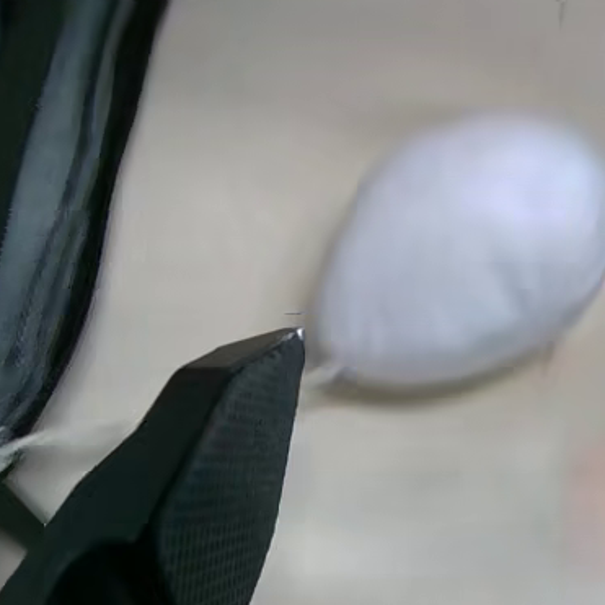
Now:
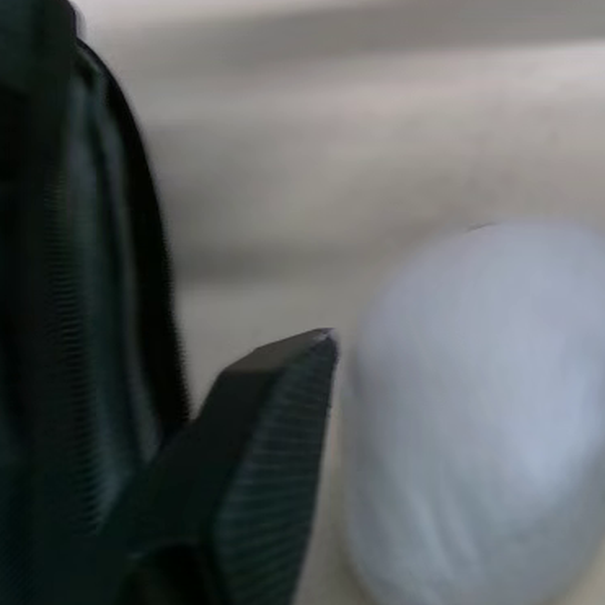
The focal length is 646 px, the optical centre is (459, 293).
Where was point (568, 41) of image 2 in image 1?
out of view
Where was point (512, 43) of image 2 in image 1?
out of view
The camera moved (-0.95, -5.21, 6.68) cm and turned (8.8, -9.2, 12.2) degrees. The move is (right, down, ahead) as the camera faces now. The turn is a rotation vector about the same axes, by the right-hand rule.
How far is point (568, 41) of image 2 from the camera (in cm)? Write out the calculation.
Match in image 1: out of view, so can't triangulate
Estimated depth ≈ 22.5 cm
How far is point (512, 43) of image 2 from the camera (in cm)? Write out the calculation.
Match in image 1: out of view, so can't triangulate
Estimated depth ≈ 22.7 cm
